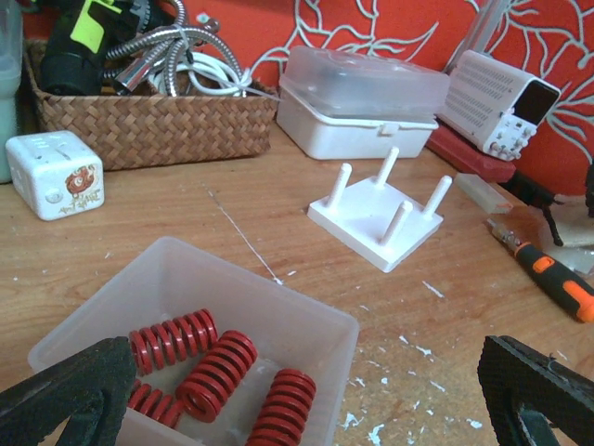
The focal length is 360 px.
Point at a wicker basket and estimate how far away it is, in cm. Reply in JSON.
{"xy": [133, 132], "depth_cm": 38.0}
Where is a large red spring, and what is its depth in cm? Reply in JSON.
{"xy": [217, 375], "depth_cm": 21.8}
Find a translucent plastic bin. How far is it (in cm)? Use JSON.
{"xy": [174, 279], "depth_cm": 25.6}
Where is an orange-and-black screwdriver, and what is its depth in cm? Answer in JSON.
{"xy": [555, 279], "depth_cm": 43.1}
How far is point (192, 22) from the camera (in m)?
0.531
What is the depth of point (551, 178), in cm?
70.5
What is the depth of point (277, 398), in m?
0.219
